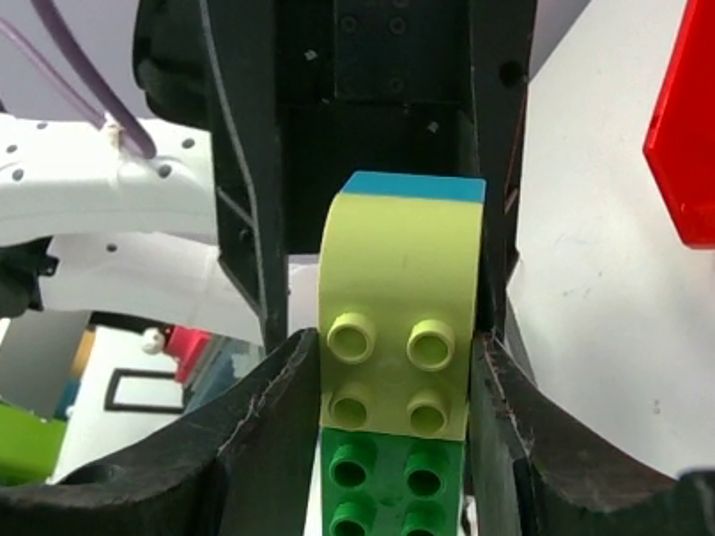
The range from the camera to pixel column 689, row 266 is 41.9 centimeters.
In camera coordinates, pixel column 66, row 365 has a depth of 104.4 centimeters.
Relative to the camera, pixel column 285, row 416 sits at a depth of 10.8 centimeters.
Pixel column 524, row 508 appears at a camera distance of 6.8 centimeters.
How much farther pixel column 266, row 85 is than pixel column 285, row 528 from the camera: 8.2 centimeters.
Along the camera's viewing axis, pixel column 308, row 133 is 22.3 centimeters out.
As the crow flies, pixel column 285, row 416 to pixel column 689, row 266 is 38.1 centimeters.
The vector from pixel column 285, row 528 to pixel column 66, row 365 has a length of 102.3 centimeters.
